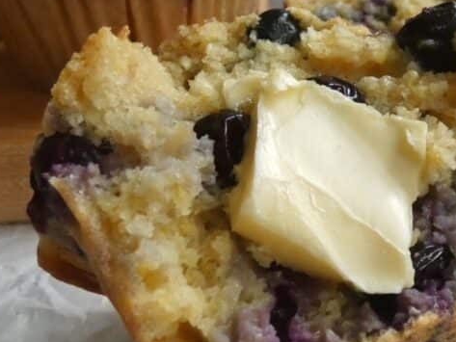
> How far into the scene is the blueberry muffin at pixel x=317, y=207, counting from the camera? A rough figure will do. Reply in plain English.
Depth: 16 centimetres.
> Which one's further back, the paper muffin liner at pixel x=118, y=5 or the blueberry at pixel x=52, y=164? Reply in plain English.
The paper muffin liner sits farther back.
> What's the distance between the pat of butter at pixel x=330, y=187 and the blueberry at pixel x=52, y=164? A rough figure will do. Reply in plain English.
It comes to 4 centimetres.
